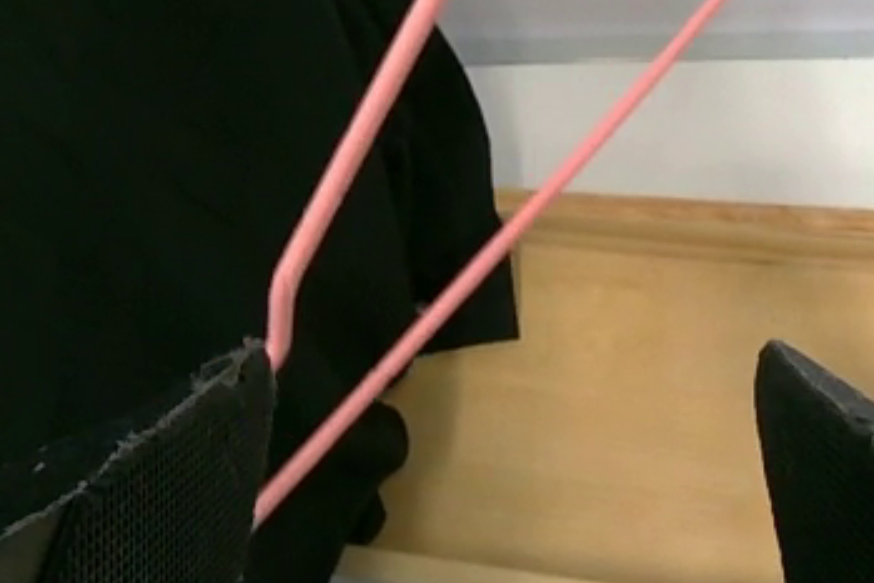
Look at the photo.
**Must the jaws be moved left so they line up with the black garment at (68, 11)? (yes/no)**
yes

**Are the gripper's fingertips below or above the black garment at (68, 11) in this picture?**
below

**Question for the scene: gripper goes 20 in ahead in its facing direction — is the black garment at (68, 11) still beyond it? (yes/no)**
no

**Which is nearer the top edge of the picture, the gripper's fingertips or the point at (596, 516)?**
the gripper's fingertips

